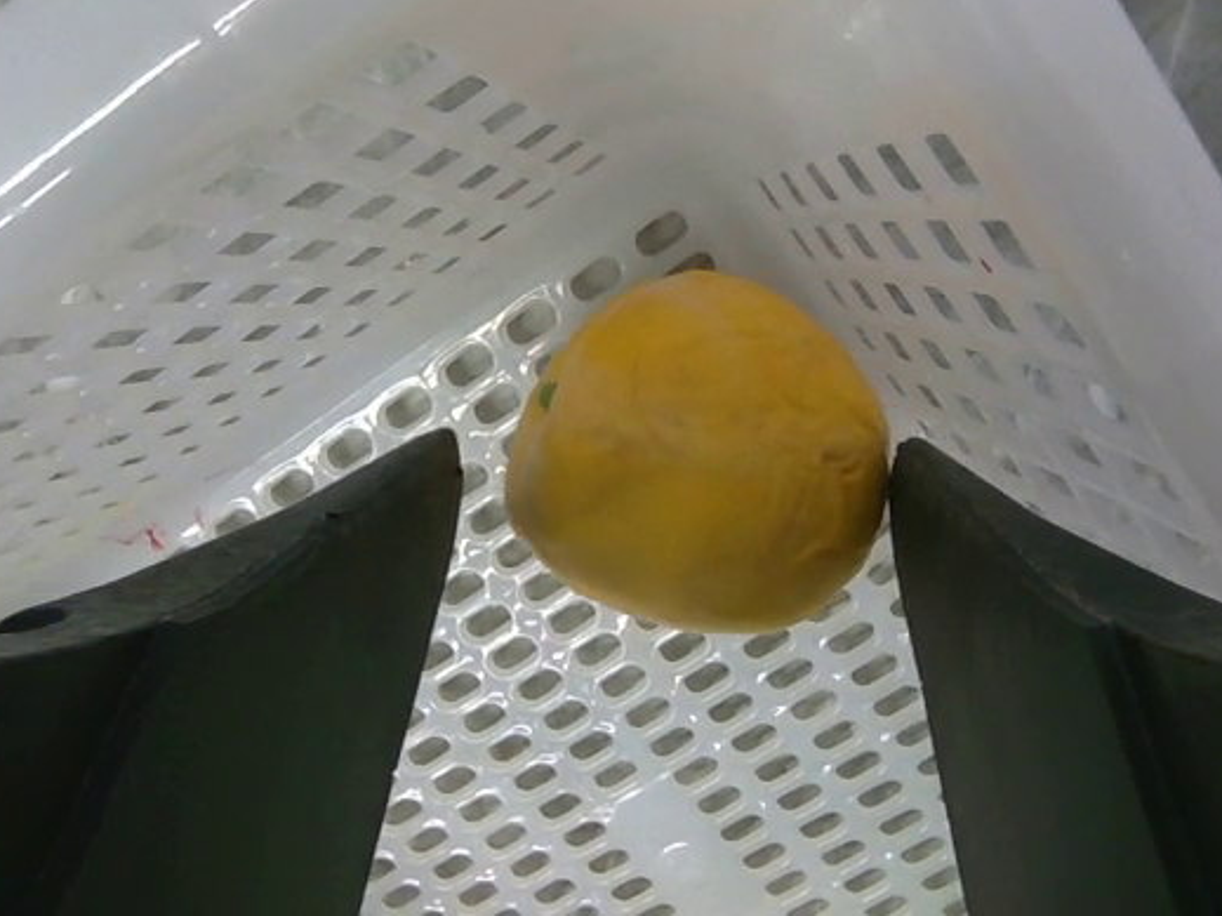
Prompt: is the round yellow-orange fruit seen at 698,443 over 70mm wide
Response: No.

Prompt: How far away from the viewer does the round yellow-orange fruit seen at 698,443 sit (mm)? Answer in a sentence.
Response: The distance from the camera to the round yellow-orange fruit seen at 698,443 is 126mm.

